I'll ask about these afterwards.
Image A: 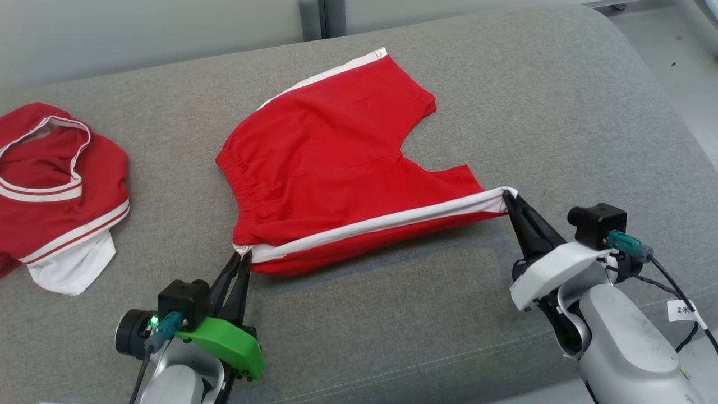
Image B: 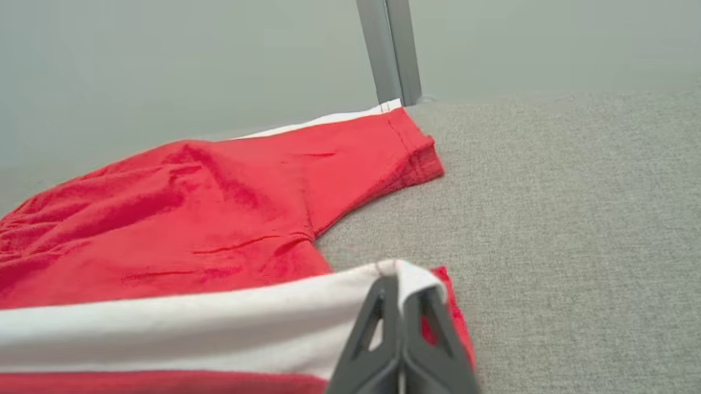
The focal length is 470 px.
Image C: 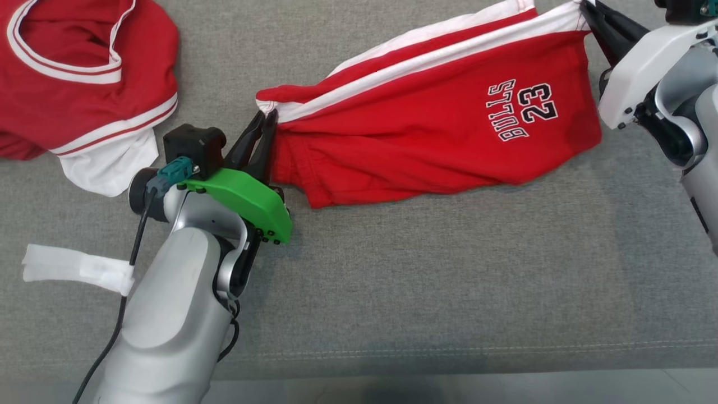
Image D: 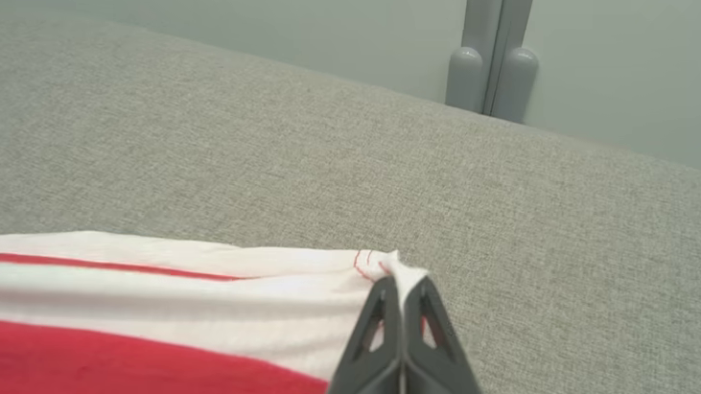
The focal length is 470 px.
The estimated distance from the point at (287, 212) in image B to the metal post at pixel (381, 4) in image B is 0.47 m.
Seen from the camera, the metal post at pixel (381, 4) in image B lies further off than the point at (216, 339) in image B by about 0.52 m.
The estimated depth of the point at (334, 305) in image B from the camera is 0.11 m.
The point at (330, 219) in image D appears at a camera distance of 0.21 m.
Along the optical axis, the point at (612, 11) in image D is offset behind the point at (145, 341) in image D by 0.29 m.
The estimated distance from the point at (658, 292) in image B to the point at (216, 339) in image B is 0.17 m.
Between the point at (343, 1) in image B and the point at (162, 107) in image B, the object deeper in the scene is the point at (162, 107) in image B.
